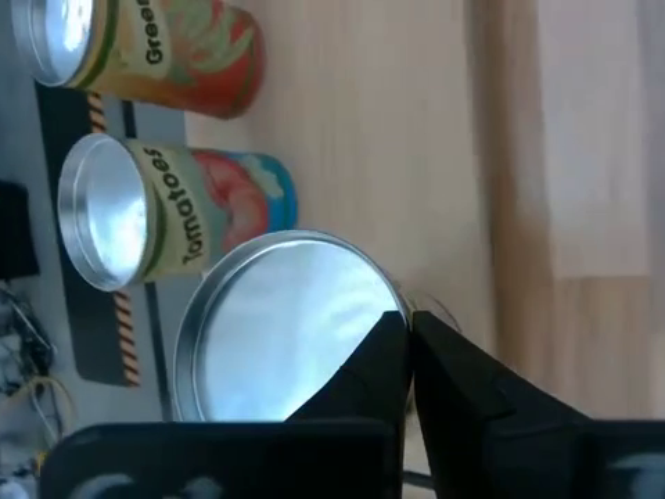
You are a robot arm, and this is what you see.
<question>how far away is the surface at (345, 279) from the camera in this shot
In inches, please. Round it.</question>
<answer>5 inches</answer>
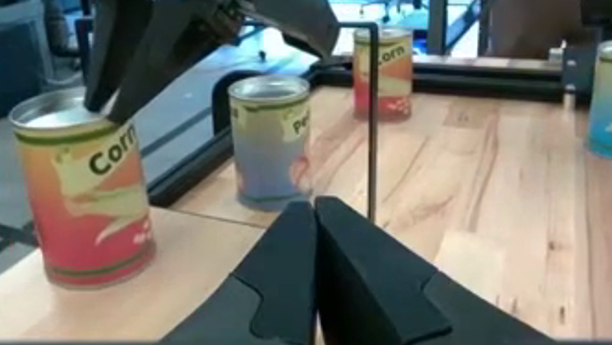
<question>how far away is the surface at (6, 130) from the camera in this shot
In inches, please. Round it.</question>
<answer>117 inches</answer>
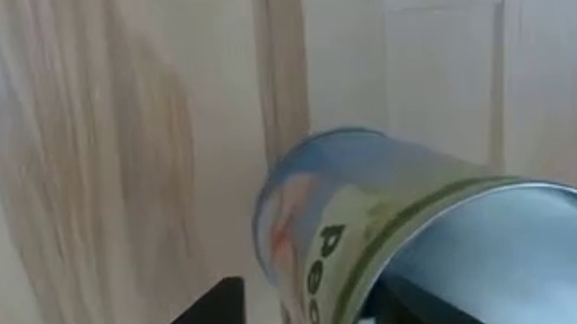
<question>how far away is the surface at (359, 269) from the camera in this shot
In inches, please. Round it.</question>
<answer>4 inches</answer>
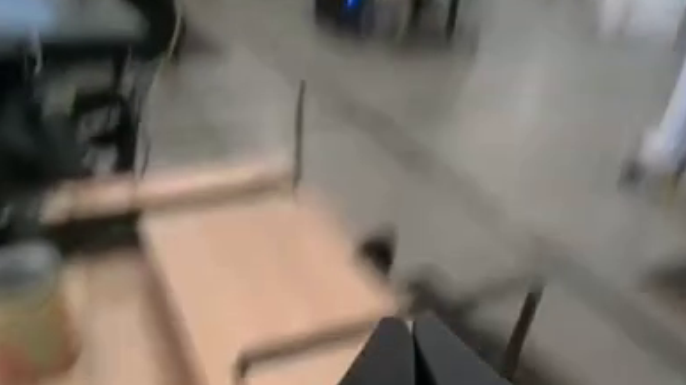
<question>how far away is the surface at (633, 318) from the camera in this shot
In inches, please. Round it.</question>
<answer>75 inches</answer>
